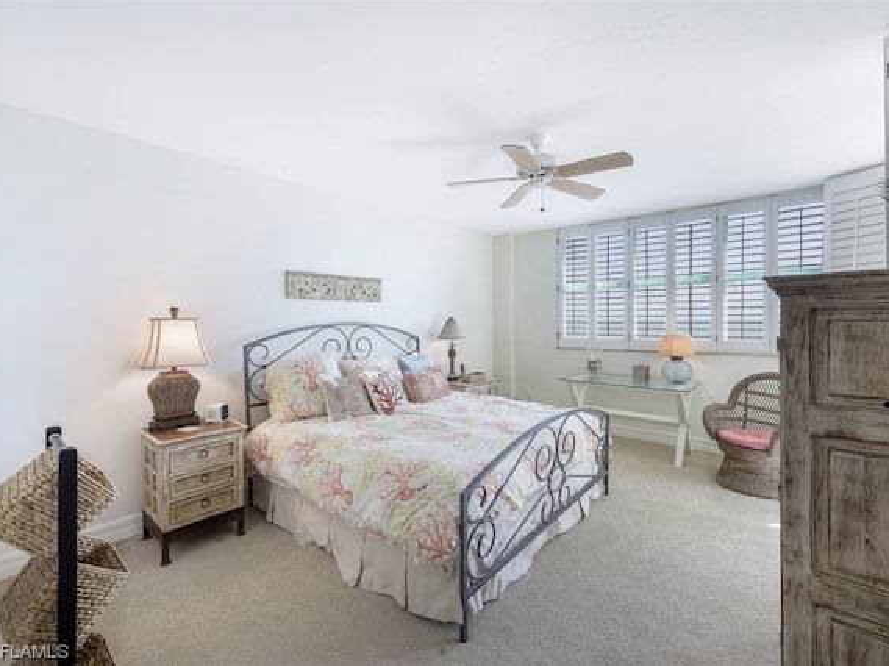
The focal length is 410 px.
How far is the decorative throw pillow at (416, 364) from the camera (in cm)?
401.0
